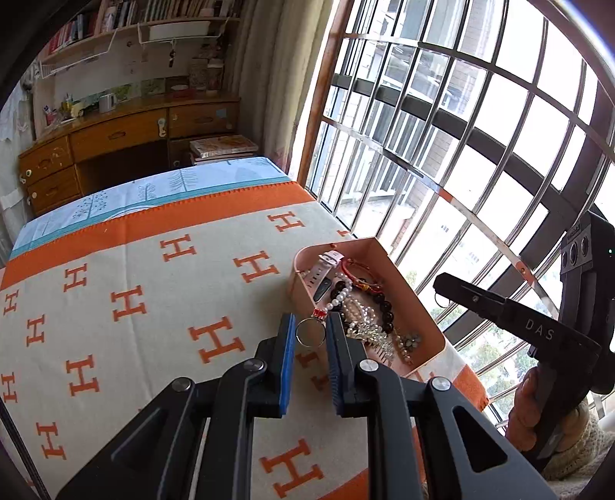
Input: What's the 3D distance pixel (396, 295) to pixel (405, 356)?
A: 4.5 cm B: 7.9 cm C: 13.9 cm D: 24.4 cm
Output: B
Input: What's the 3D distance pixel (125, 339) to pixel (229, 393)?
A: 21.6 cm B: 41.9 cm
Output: A
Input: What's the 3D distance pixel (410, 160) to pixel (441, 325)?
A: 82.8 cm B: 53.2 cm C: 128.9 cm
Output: B
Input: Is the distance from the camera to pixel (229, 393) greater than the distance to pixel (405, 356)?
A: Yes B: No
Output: B
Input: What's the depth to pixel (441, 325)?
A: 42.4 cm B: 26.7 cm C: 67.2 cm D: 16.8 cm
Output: C
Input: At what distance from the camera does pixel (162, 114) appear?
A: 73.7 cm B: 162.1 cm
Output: A
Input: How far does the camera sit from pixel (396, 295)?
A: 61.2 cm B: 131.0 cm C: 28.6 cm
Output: C
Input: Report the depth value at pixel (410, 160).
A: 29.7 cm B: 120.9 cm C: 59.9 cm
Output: C
